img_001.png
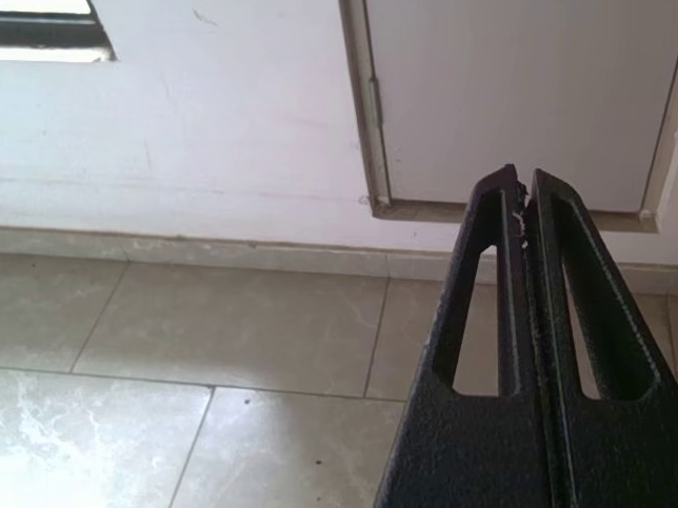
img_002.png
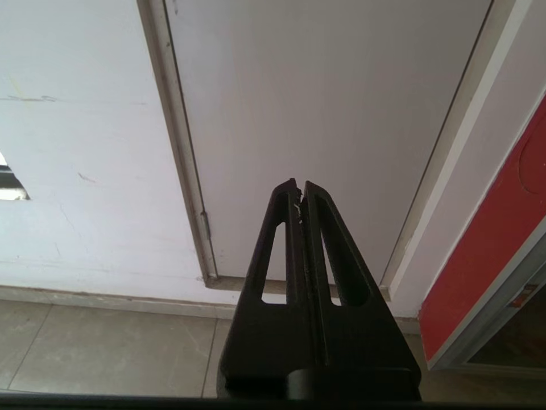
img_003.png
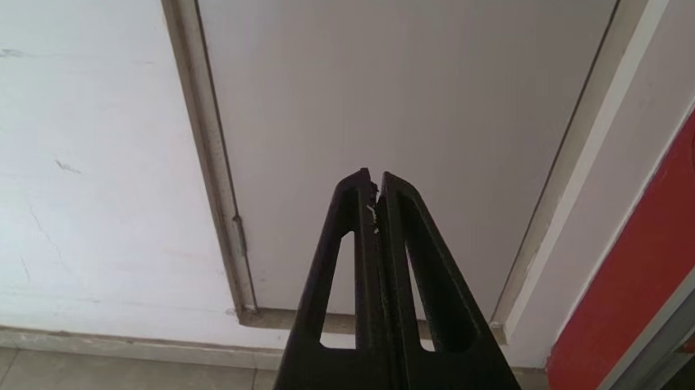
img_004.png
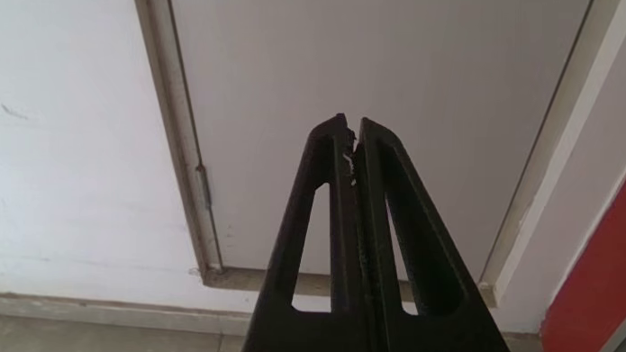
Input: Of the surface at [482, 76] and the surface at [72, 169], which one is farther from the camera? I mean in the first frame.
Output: Depth comparison of the surface at [72, 169] and the surface at [482, 76]: the farther is the surface at [72, 169].
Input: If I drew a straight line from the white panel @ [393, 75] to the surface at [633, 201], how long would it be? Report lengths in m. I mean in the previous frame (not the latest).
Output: The white panel @ [393, 75] and the surface at [633, 201] sit about 0.40 metres from each other.
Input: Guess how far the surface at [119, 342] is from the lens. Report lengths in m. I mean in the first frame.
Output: The estimated depth of the surface at [119, 342] from the camera is 1.49 metres.
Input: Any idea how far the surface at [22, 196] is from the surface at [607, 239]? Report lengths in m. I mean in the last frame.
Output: The distance of the surface at [22, 196] from the surface at [607, 239] is about 0.92 metres.
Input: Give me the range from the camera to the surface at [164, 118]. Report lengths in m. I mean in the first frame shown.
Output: The scene depth at the surface at [164, 118] is 1.28 metres.
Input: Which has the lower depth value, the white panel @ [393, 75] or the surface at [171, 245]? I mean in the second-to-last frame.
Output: Out of the white panel @ [393, 75] and the surface at [171, 245], closest to the camera is the white panel @ [393, 75].
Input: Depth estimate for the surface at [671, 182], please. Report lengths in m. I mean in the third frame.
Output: Looking through the camera, the surface at [671, 182] is about 0.70 metres away.
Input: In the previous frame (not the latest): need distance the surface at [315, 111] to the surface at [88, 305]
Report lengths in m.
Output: Measured point to point, the surface at [315, 111] and the surface at [88, 305] are 0.71 metres apart.
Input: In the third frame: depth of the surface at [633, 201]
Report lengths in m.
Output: The camera's distance to the surface at [633, 201] comes out to 0.79 metres.
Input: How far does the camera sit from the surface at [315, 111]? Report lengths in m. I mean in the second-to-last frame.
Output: The surface at [315, 111] lies at roughly 0.75 metres from the camera.
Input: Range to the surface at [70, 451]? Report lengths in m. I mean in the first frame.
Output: The distance between the lens and the surface at [70, 451] is 1.35 metres.
